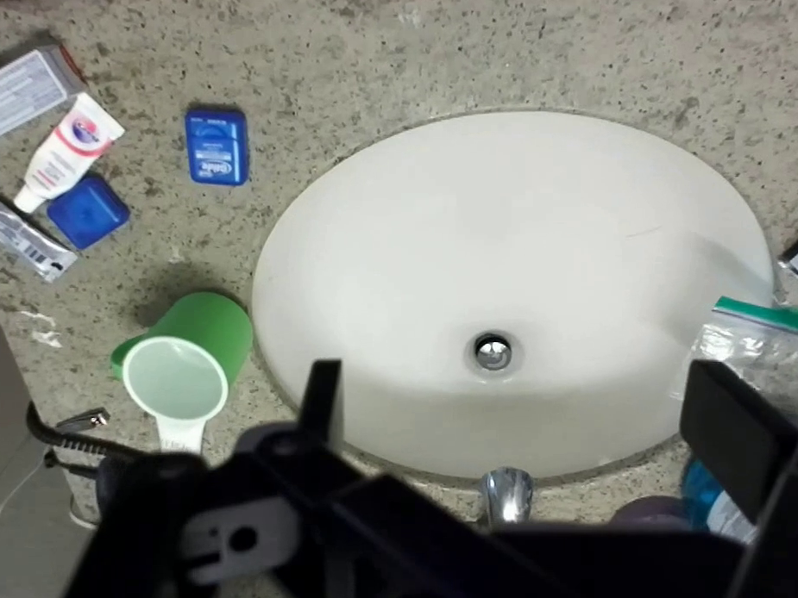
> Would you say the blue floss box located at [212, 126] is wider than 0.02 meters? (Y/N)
Y
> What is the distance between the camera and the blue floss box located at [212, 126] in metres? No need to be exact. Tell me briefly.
It's 0.44 meters away.
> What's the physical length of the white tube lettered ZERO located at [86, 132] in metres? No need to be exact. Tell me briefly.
It comes to about 0.10 meters.
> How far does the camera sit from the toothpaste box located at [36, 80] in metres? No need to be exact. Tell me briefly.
That's 0.42 meters.
